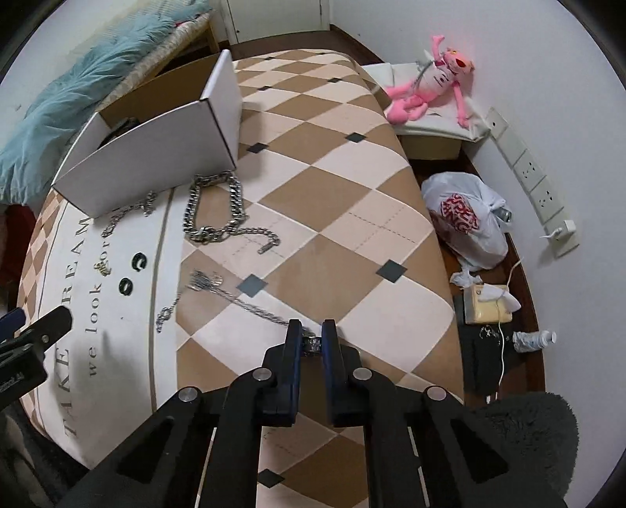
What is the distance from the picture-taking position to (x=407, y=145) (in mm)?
591

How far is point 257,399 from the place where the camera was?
0.069 m

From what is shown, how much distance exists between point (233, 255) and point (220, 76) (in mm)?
140

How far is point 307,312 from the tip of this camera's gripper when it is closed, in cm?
1.2

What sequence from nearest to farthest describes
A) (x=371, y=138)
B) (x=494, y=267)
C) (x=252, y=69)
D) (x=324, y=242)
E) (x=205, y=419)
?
(x=205, y=419), (x=324, y=242), (x=371, y=138), (x=252, y=69), (x=494, y=267)

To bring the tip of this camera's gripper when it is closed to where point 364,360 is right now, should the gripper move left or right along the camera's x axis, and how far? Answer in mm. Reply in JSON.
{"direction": "right", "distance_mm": 28}

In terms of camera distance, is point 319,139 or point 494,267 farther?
point 494,267

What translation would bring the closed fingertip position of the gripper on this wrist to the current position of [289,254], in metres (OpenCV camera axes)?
(-0.014, -0.043, 0.018)

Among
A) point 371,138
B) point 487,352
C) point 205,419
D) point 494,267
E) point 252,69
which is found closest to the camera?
point 205,419

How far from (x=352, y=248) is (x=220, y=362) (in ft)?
0.344

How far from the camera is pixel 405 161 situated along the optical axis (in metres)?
0.173

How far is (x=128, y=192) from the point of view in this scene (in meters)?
0.165

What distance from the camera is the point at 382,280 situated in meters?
0.137

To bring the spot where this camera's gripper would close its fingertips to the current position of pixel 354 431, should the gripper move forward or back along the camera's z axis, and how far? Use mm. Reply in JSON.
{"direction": "back", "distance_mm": 21}

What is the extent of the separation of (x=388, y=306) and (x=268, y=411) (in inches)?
3.56

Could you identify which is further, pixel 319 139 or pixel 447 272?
pixel 447 272

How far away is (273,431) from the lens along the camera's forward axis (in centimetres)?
11.1

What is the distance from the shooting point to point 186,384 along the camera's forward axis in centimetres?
12.1

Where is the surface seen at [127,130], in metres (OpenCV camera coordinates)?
(-0.179, -0.132, 0.156)

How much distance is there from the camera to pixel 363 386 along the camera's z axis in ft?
0.236

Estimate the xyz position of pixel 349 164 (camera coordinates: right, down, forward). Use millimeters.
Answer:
(30, -77, 171)

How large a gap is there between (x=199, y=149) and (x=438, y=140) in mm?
678

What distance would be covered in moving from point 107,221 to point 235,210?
0.149m

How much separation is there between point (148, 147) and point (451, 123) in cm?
75.6

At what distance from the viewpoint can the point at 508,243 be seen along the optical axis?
534 millimetres

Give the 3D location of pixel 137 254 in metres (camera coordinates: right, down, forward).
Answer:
(-0.138, -0.009, 0.156)

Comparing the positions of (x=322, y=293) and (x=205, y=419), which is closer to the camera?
(x=205, y=419)
